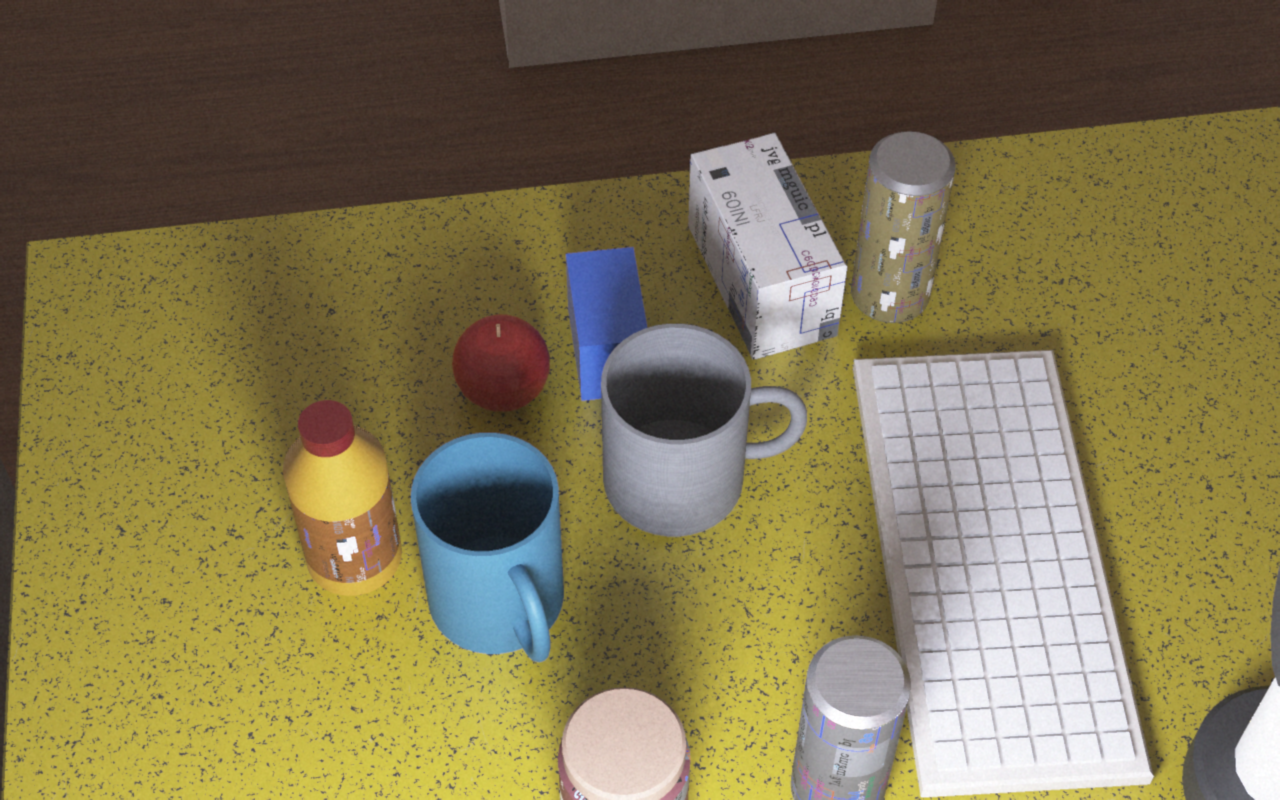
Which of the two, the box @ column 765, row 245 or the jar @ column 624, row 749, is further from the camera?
box
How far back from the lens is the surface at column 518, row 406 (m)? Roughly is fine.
1.2
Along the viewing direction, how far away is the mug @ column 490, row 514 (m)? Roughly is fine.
1.2
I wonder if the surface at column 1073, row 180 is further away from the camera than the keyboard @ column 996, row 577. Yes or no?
yes
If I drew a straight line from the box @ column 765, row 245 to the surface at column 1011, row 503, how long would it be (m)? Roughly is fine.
0.2
